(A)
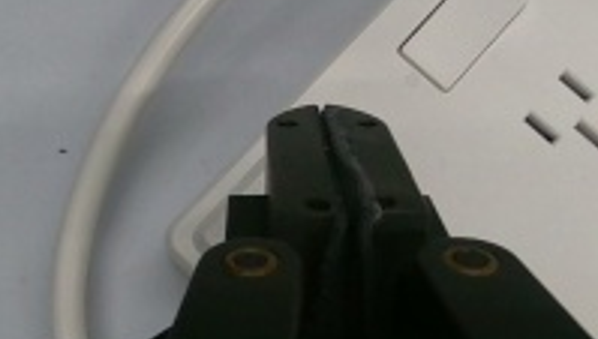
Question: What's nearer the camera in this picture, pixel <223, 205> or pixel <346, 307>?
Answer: pixel <346, 307>

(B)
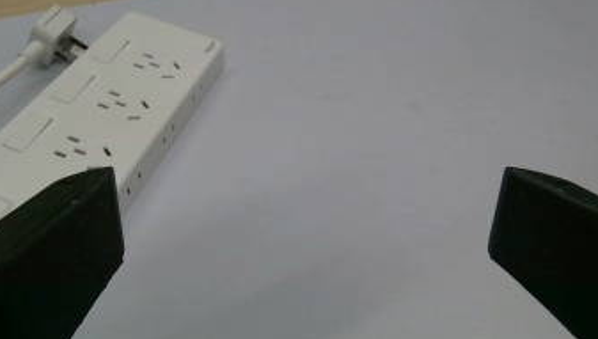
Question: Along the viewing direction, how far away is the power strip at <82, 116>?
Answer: about 23.9cm

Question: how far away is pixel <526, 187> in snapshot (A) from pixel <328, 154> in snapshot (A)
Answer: about 5.8cm

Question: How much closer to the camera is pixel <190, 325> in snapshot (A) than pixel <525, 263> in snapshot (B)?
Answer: 2.3cm

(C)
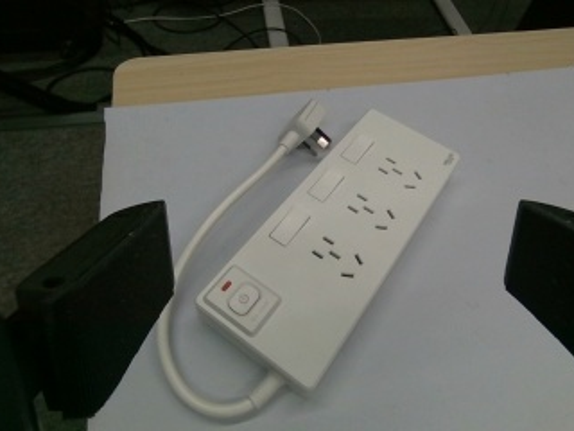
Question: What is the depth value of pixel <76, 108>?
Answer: about 118.0cm

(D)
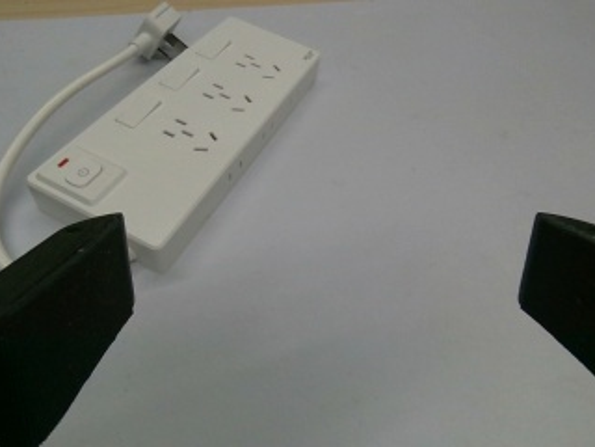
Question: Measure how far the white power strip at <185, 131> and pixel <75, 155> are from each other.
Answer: about 6.3cm

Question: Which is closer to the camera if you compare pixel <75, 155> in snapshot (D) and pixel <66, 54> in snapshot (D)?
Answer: pixel <75, 155> in snapshot (D)

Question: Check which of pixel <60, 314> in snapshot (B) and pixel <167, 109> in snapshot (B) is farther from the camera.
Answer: pixel <167, 109> in snapshot (B)

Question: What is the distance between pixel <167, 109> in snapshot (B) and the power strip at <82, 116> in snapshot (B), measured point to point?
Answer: about 5.3cm

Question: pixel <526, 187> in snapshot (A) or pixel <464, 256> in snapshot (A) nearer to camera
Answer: pixel <464, 256> in snapshot (A)

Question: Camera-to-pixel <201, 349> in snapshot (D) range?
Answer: about 19.9cm

